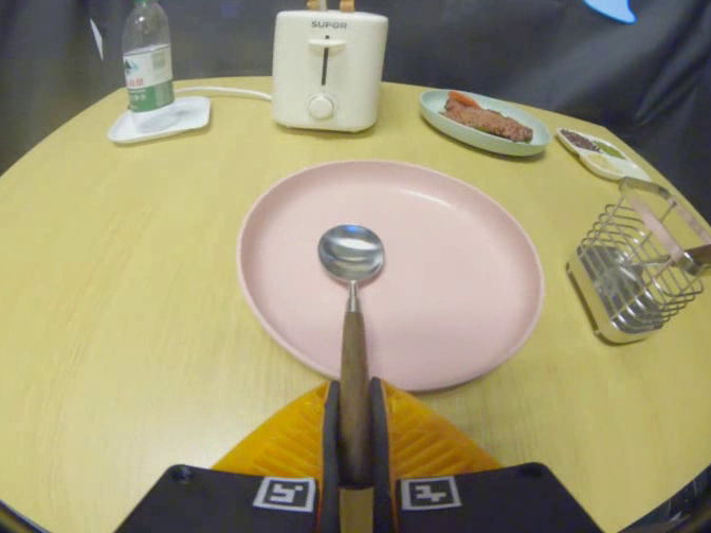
What's nearer the camera in this picture, the toaster at (328, 70) or the spoon at (351, 278)?
(A) the toaster (B) the spoon
(B)

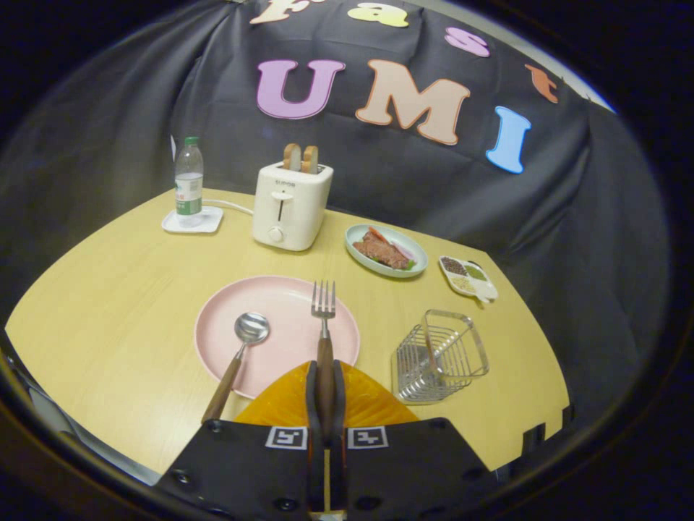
What's nearer the camera in this picture, the pink plate at (281, 304) or the surface at (260, 220)?
(A) the surface at (260, 220) (B) the pink plate at (281, 304)
(B)

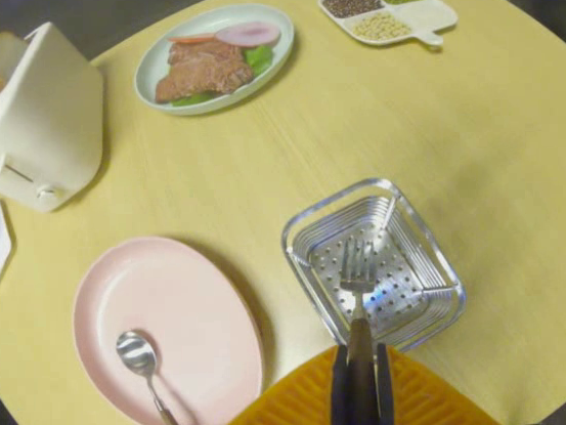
What's nearer the camera in this picture, the surface at (372, 104) or the pink plate at (188, 298)?
(A) the pink plate at (188, 298) (B) the surface at (372, 104)
(A)

